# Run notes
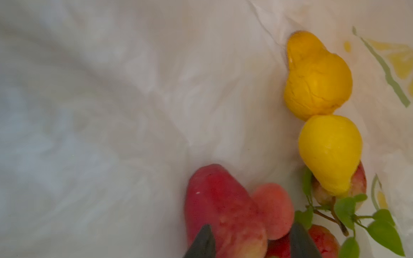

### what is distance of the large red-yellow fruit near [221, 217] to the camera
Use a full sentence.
The large red-yellow fruit near [221, 217] is at a depth of 14.9 centimetres.

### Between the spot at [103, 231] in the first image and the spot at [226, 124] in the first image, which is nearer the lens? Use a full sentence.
Measured from the camera, the closer of the spot at [226, 124] in the first image and the spot at [103, 231] in the first image is the spot at [103, 231] in the first image.

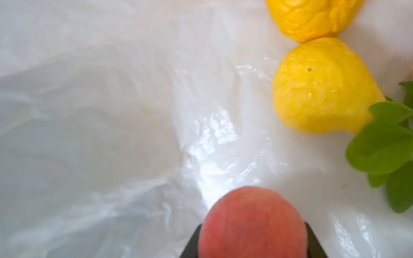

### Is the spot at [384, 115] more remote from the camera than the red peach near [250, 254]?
Yes.

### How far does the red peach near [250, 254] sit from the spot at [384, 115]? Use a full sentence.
Going straight from the spot at [384, 115] to the red peach near [250, 254] covers 9.3 centimetres.

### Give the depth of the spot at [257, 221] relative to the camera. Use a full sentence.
The spot at [257, 221] has a depth from the camera of 7.3 centimetres.

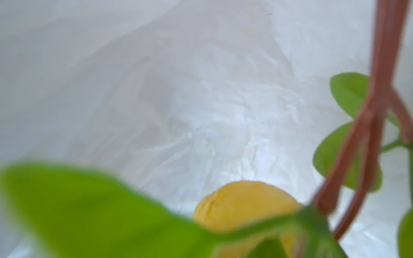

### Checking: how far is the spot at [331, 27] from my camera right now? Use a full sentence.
The spot at [331, 27] is at a depth of 15.9 centimetres.

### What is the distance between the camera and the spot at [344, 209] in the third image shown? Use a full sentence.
The image puts the spot at [344, 209] in the third image shown at a depth of 13.3 centimetres.

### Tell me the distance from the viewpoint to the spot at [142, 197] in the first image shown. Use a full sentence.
The camera is separated from the spot at [142, 197] in the first image shown by 17.6 centimetres.

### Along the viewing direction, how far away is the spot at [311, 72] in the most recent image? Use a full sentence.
The z-distance from the camera to the spot at [311, 72] in the most recent image is 17.0 centimetres.

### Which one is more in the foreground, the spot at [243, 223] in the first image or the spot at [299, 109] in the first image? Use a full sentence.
Weighing the spot at [243, 223] in the first image against the spot at [299, 109] in the first image for camera distance, the nearer is the spot at [243, 223] in the first image.

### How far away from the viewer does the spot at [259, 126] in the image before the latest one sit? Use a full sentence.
Looking through the camera, the spot at [259, 126] in the image before the latest one is about 17.2 centimetres away.

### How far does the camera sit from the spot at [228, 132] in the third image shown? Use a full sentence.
In camera coordinates, the spot at [228, 132] in the third image shown has a depth of 23.2 centimetres.

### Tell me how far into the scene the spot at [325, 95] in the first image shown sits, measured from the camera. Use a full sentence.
The distance from the camera to the spot at [325, 95] in the first image shown is 18.4 centimetres.

